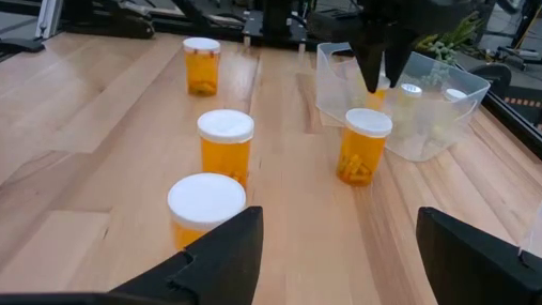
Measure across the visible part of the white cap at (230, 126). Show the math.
Actual span ~ 4.5 cm
Edges: (198, 126), (253, 126)
Span in the image = 253 - 198 = 55 px
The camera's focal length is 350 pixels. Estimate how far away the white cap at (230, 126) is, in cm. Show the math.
Depth = focal length * actual span / span in the image = 350 * 4.5 / 55 = 28.6 cm
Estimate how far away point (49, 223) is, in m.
0.270
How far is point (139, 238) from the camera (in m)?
0.269
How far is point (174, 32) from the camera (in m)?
0.676
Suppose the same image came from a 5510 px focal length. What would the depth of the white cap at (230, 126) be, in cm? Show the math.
Depth = focal length * actual span / span in the image = 5510 * 4.5 / 55 = 450.8 cm
